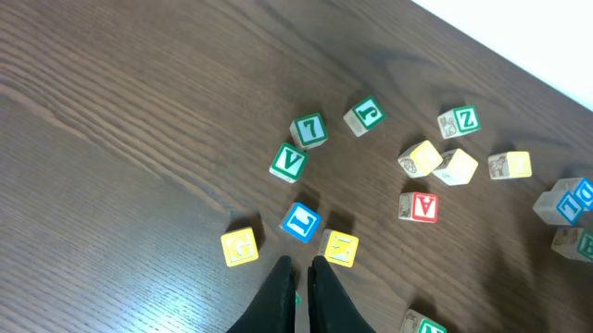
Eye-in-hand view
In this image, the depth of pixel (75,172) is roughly 29.7 centimetres.
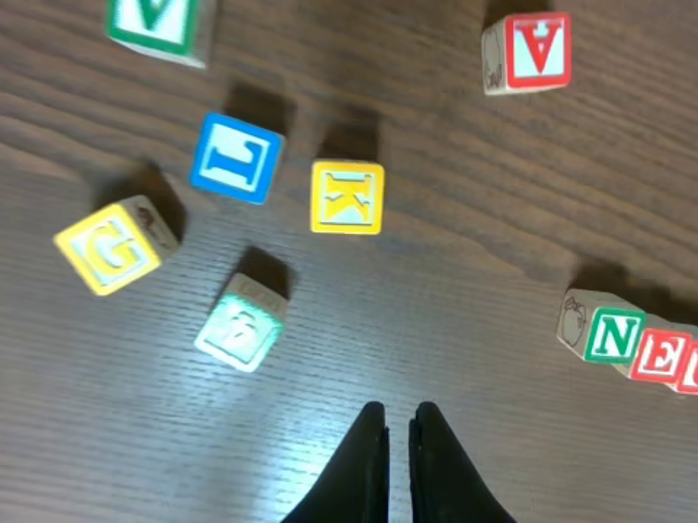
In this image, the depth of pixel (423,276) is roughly 24.5 centimetres.
